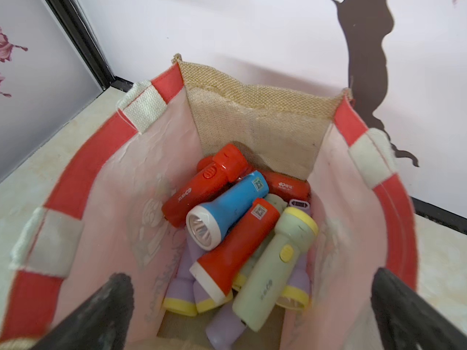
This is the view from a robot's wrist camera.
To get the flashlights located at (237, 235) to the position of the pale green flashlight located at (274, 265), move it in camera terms 41 millimetres to the right, 20 millimetres down and 28 millimetres back.
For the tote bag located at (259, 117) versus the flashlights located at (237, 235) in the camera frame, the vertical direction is up.
